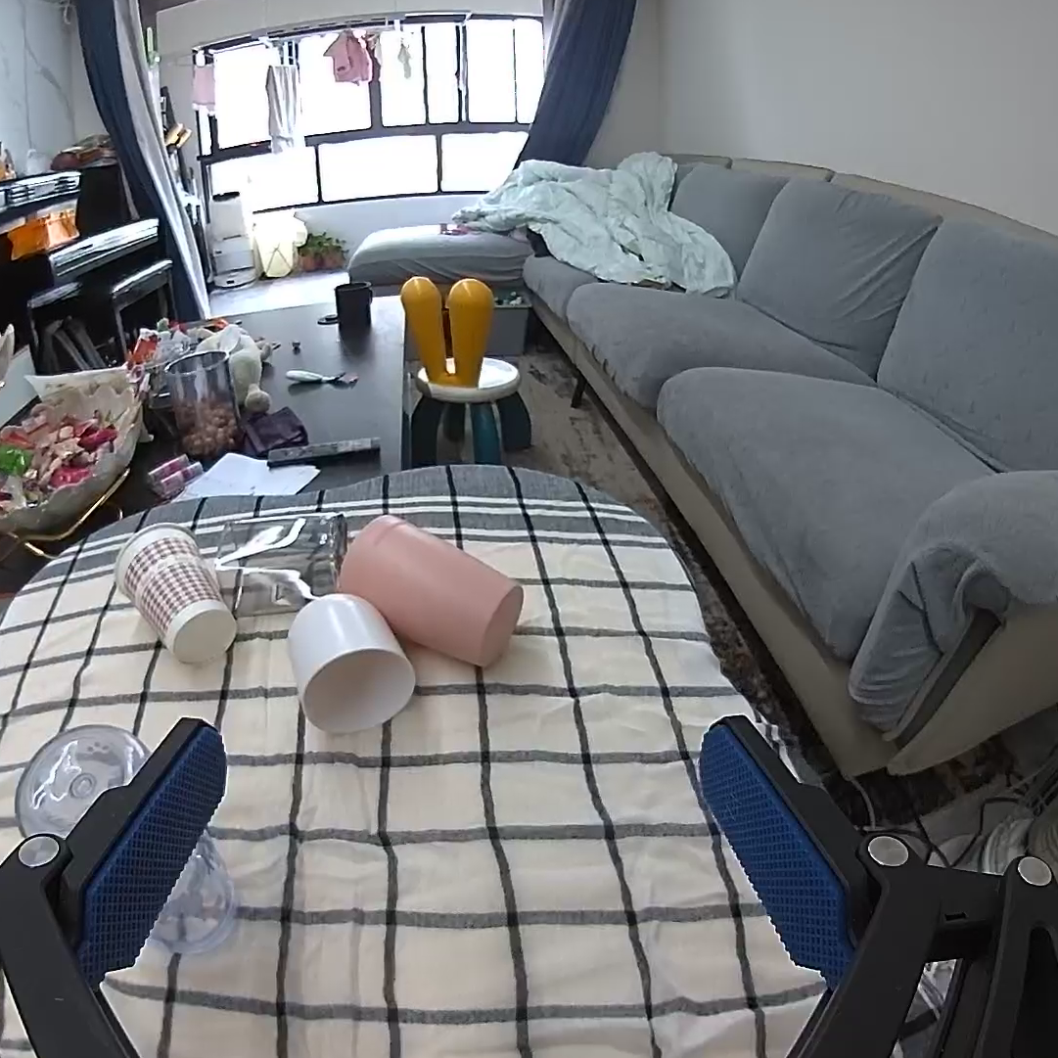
Work out how far the pink cup at [434, 594] is from the camera's viewpoint. Answer in centimeters. 37.1
check: width of the white cup at [352, 669] < 10 centimetres? Write 1 for yes and 0 for no. 1
Which lies at a shorter distance from the camera: the white cup at [352, 669] or the checked cloth? checked cloth
